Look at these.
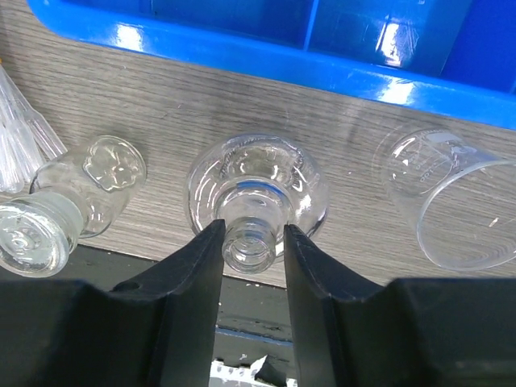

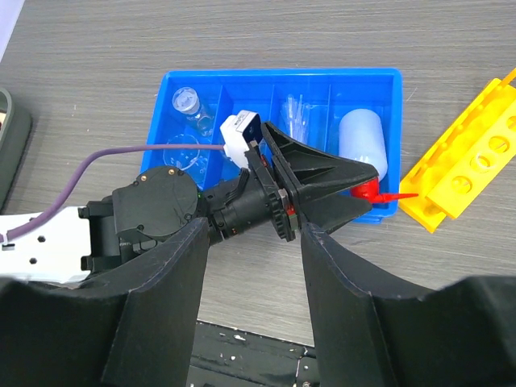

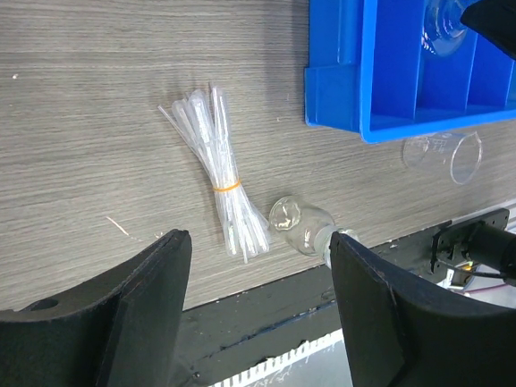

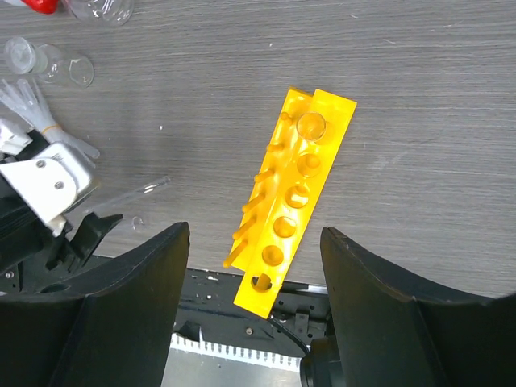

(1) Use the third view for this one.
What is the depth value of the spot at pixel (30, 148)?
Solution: 0.243 meters
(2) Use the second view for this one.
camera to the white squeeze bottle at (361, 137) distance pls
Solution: 0.419 meters
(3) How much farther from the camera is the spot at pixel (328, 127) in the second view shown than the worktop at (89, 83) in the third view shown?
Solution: 0.231 meters
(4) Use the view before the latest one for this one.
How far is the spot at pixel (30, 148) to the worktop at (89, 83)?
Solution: 0.060 meters
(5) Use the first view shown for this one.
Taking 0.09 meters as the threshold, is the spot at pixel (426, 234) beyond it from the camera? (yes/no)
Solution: yes
